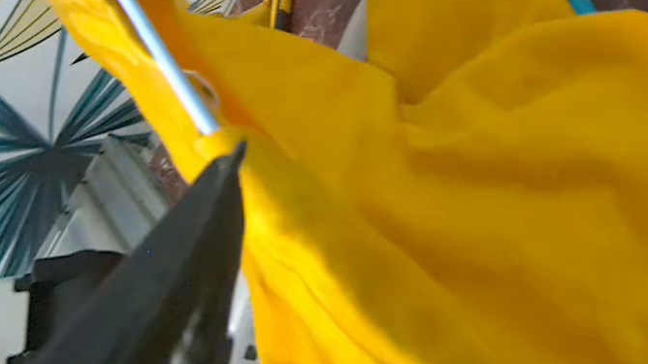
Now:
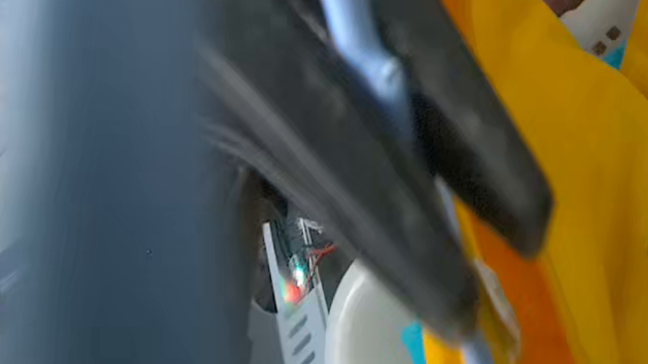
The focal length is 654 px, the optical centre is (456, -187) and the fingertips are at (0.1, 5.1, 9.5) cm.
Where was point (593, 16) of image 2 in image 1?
[349, 53]
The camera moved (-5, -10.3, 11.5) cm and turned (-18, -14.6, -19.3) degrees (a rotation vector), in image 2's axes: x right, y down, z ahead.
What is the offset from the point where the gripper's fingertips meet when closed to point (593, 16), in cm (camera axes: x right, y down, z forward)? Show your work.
Same point in image 1: (349, 53)
Lens distortion: small
With the camera's turn undone = (349, 53) rotated by (18, 14.6, 19.3) degrees = (481, -180)
Disparity in y = -180 - 16 = -196 px
Pixels from centre = -180 - (-187) = 7 px
Depth = (focal length × move down - pixels from centre × move ahead) / disparity = (654 × (-10.3) - 7 × 11.5) / (-196) = (-6736.2 - 80.5) / (-196) = -6816.7 / (-196) = 34.8 cm
Right of the camera ≈ 7.3 cm
Down from the camera ≈ 10.0 cm
From the fingertips = (right, down, depth) - fingertips = (7.3, 10.0, 34.8) - (0.1, 5.1, 9.5) = (7.2, 4.9, 25.3) cm
Would closing now pinch that exact spot? no
